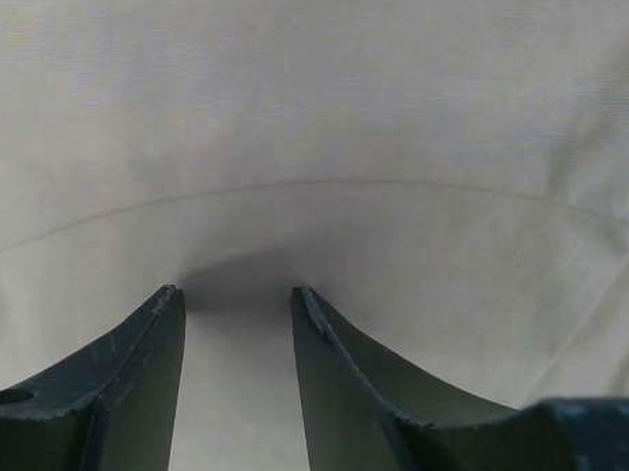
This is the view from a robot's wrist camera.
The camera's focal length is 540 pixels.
<question>Say whether the beige cloth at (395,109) is left of the gripper. Return JSON.</question>
<answer>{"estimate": false}</answer>
<question>Along the gripper's forward direction, how far do the fingertips have left to the beige cloth, in centimeters? Return JSON.</question>
<answer>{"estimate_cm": 2.7}</answer>
